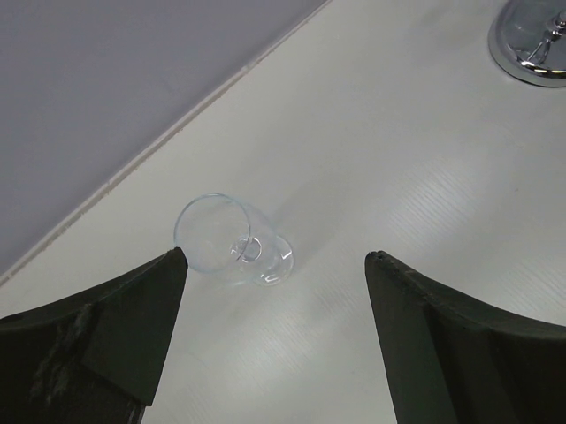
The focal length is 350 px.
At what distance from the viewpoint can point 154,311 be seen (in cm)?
12.2

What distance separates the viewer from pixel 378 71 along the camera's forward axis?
1.605ft

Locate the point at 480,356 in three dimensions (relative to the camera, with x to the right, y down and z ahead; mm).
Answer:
(38, 27, 66)

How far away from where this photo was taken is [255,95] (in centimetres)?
51.6

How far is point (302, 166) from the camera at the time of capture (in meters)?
0.48

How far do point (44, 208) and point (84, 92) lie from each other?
194 millimetres

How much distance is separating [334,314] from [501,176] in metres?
0.27

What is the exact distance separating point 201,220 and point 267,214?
0.20 metres

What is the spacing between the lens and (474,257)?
1.346 ft

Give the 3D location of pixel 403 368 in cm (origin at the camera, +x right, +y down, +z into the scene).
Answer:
(3.7, 4.8, 10.9)

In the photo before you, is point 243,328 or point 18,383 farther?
point 243,328

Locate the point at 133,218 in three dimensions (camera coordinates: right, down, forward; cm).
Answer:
(-22.3, 0.4, 50.5)

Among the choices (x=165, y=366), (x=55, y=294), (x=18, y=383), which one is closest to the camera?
(x=18, y=383)

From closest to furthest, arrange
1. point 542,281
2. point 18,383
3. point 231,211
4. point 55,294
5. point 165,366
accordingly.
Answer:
point 18,383
point 231,211
point 542,281
point 165,366
point 55,294

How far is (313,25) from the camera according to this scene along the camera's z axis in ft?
1.73

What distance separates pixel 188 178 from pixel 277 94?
18.0 centimetres

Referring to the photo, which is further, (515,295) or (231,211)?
(515,295)

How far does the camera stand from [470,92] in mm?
458

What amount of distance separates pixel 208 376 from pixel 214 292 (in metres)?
0.10

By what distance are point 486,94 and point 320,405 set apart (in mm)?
447

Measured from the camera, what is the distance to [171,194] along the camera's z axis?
1.650ft

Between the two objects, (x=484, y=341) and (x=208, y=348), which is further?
(x=208, y=348)

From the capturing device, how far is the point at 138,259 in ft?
1.60
